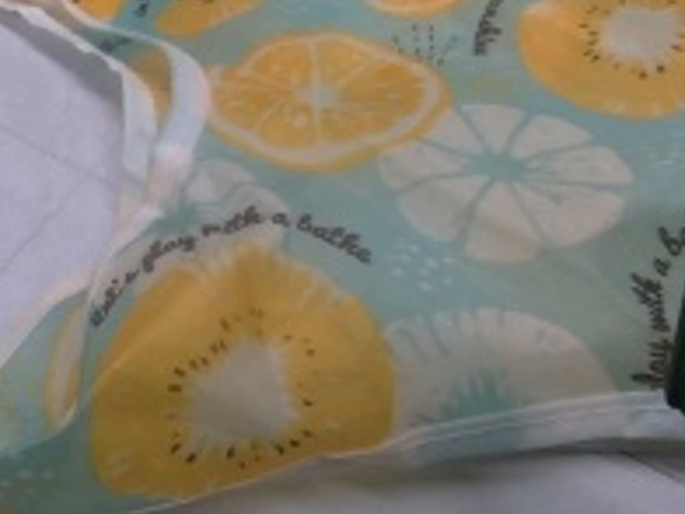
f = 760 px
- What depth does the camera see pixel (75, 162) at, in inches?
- 6.8in
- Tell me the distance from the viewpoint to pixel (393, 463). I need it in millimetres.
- 134mm
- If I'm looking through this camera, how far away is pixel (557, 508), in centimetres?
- 13.8cm
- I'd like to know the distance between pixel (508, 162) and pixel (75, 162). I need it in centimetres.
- 9.8cm
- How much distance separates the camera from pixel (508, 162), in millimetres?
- 153mm
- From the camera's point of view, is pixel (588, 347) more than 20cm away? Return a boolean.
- false
